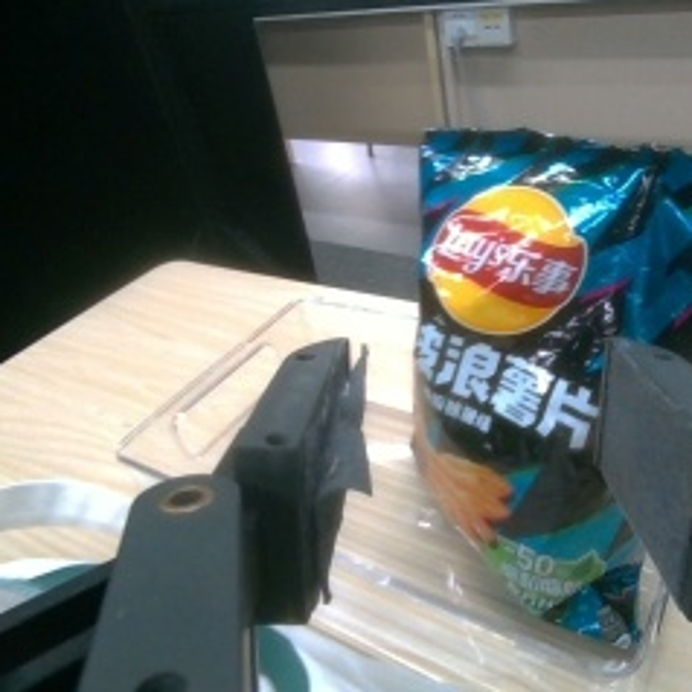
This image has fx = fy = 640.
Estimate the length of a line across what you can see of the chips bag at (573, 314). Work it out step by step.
True span ≈ 20.2 cm
Edge pixels: (564, 627), (579, 139)
Span in pixels = √((579 - 564)² + (627 - 139)²) = 488 px
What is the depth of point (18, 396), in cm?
50.0
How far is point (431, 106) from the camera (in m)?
1.59
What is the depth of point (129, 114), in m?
1.34
